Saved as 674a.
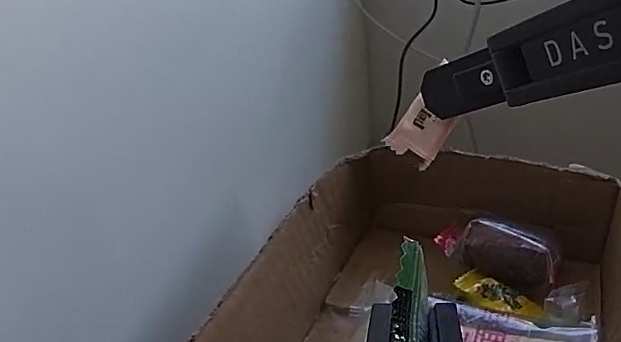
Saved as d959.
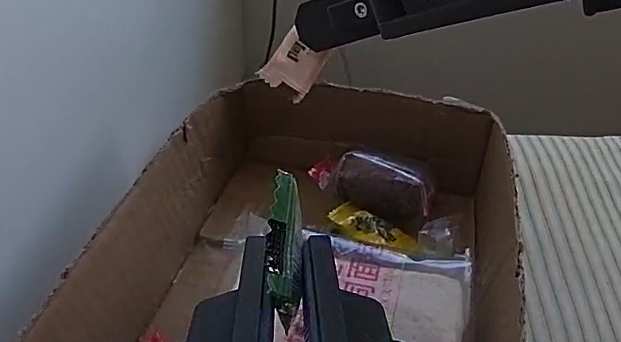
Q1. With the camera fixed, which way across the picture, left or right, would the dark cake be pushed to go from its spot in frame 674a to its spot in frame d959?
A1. left

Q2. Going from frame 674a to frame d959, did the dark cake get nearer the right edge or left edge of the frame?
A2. left edge

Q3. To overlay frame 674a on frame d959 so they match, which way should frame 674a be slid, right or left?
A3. left

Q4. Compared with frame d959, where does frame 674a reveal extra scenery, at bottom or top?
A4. top

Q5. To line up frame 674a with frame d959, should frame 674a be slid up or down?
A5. up

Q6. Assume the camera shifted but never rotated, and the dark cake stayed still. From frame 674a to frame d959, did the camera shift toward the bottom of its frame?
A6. yes

